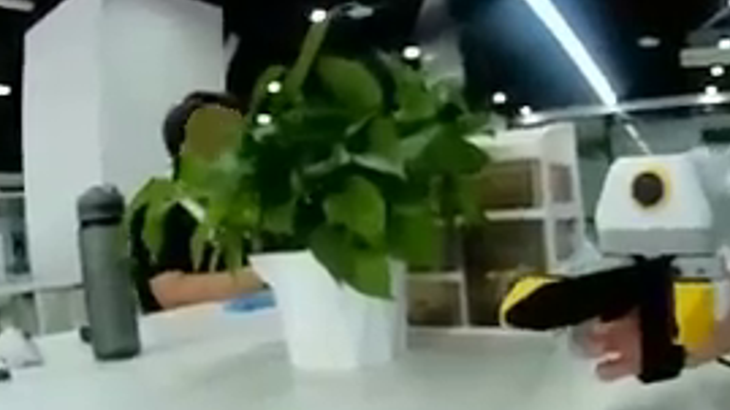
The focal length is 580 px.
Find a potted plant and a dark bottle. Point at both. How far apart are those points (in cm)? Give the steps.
Potted plant: pixel (335, 191), depth: about 49.9 cm
Dark bottle: pixel (112, 305), depth: about 70.8 cm
Offset in the image plane: about 33.4 cm
Depth offset = 70.8 - 49.9 = 20.9 cm
Straight-line distance = sqrt(offset in the image plane^2 + depth offset^2) = sqrt(33.4^2 + 20.9^2) = 39.4 cm
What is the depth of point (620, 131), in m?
5.391
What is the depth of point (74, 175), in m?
3.071
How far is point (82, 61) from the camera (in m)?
3.014
